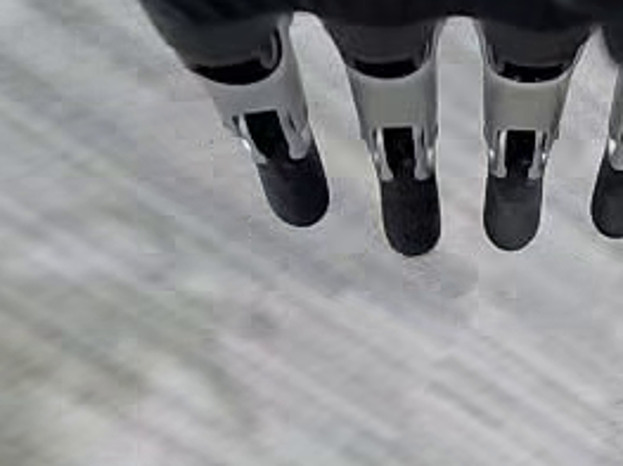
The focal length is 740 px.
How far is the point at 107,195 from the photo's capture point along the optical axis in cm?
56.7

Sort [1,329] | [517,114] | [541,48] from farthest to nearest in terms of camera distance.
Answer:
[1,329] > [517,114] > [541,48]

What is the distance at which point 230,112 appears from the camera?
145mm

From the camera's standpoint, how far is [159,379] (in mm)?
534

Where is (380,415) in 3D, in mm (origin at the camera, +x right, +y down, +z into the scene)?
(50, 136, 542)

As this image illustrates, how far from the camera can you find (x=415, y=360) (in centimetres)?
55.7

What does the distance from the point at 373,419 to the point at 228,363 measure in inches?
4.40

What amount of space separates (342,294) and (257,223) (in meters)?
0.081

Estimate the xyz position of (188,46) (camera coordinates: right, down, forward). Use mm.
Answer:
(-16, -25, 113)

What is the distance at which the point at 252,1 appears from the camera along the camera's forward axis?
0.094 meters

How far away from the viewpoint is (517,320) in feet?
1.888

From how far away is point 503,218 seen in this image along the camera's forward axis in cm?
18.6

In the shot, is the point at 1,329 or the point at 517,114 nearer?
the point at 517,114

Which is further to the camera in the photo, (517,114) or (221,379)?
(221,379)

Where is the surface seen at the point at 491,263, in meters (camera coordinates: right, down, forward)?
(0.145, 0.024, 0.588)

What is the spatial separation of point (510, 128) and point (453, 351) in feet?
1.407

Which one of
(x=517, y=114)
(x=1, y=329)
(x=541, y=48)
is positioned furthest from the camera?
(x=1, y=329)

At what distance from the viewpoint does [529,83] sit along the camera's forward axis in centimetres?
13.9

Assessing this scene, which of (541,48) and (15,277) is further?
(15,277)

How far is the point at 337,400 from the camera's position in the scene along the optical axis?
541 mm

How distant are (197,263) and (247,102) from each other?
428mm

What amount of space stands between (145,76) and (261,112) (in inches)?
18.61

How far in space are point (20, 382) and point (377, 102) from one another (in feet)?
1.458
